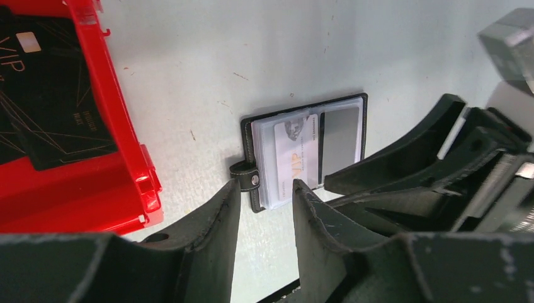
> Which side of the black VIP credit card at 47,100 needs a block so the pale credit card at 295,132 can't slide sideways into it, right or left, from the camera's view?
right
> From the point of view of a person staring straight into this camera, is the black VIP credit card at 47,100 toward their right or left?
right
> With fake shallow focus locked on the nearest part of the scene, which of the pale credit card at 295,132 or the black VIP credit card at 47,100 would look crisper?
the black VIP credit card
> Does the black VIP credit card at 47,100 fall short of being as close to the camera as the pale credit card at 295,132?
no
